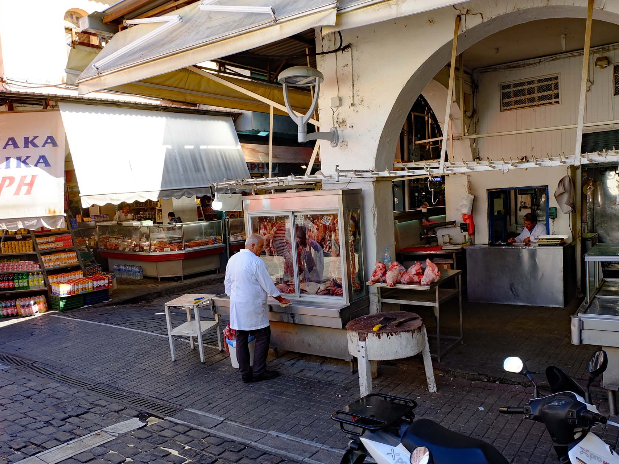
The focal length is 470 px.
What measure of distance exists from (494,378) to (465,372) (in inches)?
12.9

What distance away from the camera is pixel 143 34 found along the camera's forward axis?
240 inches

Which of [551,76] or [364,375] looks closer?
[364,375]

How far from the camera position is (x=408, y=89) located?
619 cm

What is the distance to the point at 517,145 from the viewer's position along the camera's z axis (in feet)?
31.8

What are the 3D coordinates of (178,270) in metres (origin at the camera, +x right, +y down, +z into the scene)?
(-3.68, 1.08, 13.30)

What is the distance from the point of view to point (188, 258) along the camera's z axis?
527 inches

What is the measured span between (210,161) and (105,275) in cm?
375

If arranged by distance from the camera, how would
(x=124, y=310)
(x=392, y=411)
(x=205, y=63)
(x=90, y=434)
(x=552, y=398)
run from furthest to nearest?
(x=124, y=310)
(x=205, y=63)
(x=90, y=434)
(x=392, y=411)
(x=552, y=398)

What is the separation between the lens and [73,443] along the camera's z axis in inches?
187

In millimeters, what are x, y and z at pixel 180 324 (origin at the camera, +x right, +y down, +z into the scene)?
(-2429, 1743, 8878)

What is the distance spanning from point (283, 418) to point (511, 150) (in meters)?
7.51

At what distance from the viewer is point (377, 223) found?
255 inches

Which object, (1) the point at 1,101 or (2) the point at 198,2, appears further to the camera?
(1) the point at 1,101

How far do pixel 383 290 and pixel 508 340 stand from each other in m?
1.91

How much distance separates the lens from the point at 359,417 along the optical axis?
3206mm

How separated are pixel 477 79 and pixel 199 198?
10.2 metres

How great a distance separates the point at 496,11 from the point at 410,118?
8492 millimetres

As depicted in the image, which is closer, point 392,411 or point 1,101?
point 392,411

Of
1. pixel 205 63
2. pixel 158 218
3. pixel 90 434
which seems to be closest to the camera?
pixel 90 434

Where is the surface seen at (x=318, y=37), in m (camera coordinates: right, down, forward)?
(0.13, -2.78, 6.76)

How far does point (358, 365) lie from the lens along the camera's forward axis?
16.4ft

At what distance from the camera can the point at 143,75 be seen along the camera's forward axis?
577 cm
